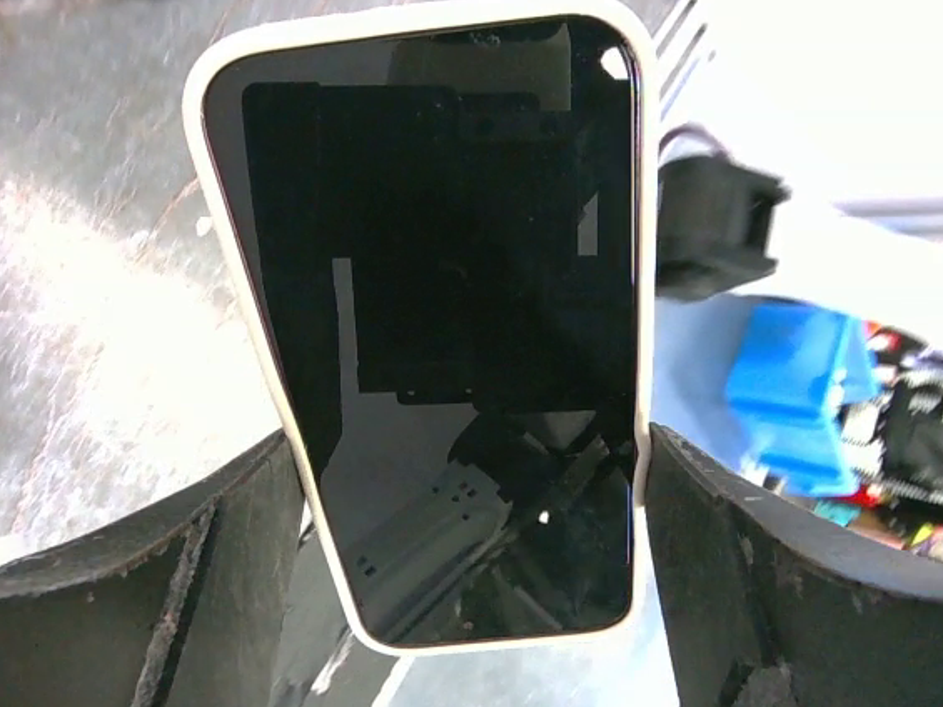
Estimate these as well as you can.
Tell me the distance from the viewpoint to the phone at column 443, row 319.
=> 11.8 cm.
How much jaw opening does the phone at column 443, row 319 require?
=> 7.3 cm.
